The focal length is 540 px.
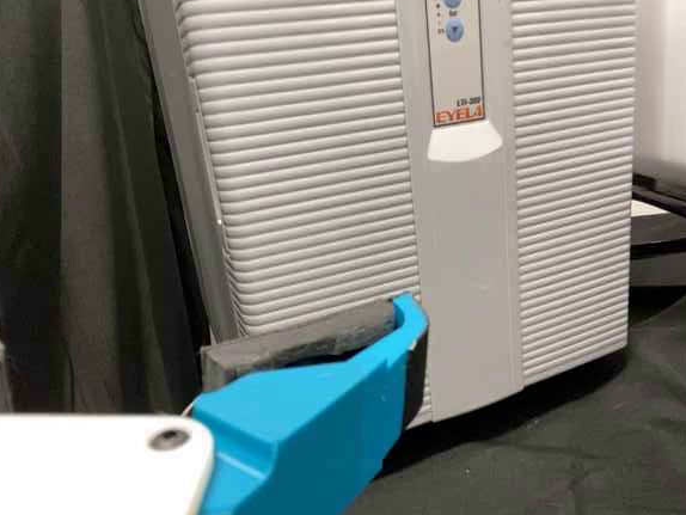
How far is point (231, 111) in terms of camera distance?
0.296 m

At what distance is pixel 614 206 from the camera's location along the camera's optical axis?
0.416 m

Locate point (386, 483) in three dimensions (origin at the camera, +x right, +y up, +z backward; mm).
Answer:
(31, -163, -396)

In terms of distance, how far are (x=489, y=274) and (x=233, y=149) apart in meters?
0.198

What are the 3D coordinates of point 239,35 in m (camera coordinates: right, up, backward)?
(-0.056, 0.121, -0.289)

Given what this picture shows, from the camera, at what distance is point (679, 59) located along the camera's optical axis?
41.7 centimetres

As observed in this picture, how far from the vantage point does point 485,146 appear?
359 mm

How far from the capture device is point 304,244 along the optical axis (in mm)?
328

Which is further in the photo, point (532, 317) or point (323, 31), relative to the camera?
point (532, 317)

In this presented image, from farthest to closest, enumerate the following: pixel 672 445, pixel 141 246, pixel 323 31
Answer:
pixel 141 246, pixel 672 445, pixel 323 31

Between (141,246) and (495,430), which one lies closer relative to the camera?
(495,430)

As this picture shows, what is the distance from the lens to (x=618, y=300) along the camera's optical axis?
44.0 cm

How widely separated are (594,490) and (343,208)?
9.99 inches

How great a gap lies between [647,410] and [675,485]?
0.232 ft

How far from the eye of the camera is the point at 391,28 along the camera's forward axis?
319 mm

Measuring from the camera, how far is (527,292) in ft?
1.310

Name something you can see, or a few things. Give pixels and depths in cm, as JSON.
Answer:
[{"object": "ribbed incubator door", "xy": [301, 141], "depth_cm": 31.3}]

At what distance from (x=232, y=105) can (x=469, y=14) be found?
0.161m
